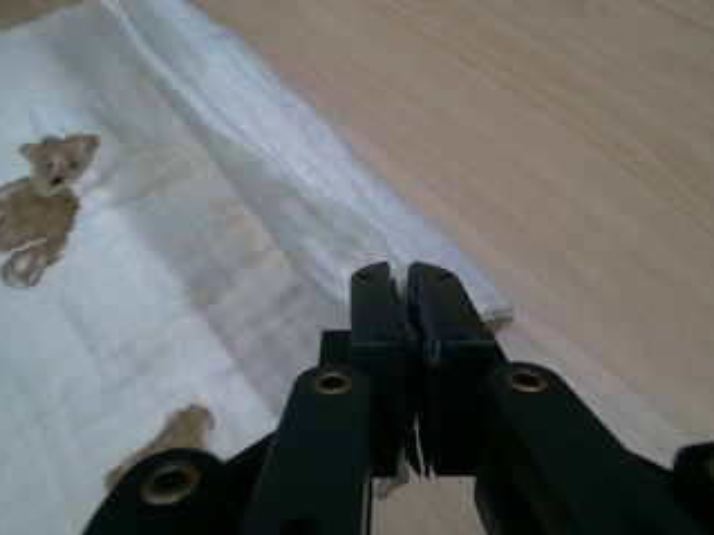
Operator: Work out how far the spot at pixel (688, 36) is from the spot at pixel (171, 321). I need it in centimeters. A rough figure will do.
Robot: As the crow flies, the spot at pixel (688, 36) to the spot at pixel (171, 321) is 30 cm.
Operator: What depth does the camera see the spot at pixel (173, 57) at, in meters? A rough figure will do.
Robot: From the lens, the spot at pixel (173, 57) is about 0.24 m away.
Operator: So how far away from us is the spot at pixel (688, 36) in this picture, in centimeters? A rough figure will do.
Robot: Along the camera's viewing axis, the spot at pixel (688, 36) is 26 cm out.
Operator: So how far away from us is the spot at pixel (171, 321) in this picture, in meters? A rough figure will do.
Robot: The estimated depth of the spot at pixel (171, 321) from the camera is 0.18 m.
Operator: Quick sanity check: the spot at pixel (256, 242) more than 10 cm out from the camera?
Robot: Yes
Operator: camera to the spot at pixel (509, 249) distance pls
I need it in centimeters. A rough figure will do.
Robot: Along the camera's viewing axis, the spot at pixel (509, 249) is 19 cm out.
